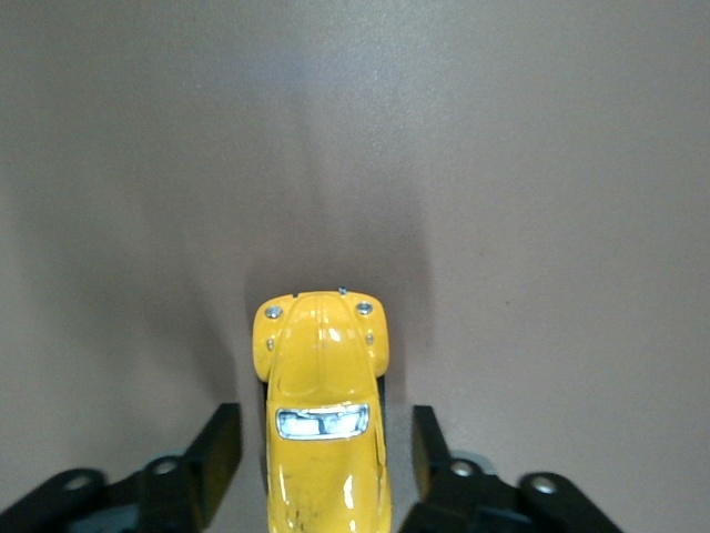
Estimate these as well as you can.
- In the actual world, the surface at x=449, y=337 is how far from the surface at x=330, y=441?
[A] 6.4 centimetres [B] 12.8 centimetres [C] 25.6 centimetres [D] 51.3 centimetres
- A
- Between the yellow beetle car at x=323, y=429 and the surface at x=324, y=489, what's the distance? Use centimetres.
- 1.9 centimetres
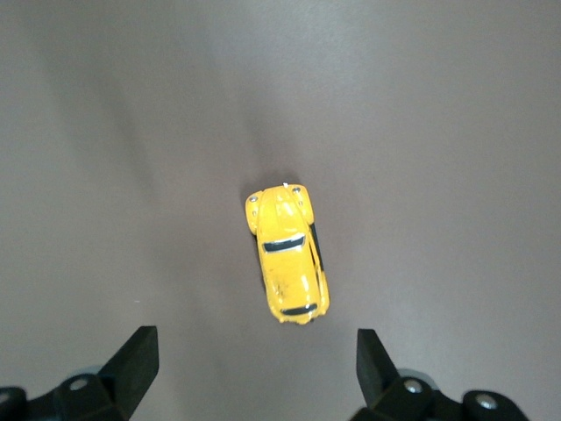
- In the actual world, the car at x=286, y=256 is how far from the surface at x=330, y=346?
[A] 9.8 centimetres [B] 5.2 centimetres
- A
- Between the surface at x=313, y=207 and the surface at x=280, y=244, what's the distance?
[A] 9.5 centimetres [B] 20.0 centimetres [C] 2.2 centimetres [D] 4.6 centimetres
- D
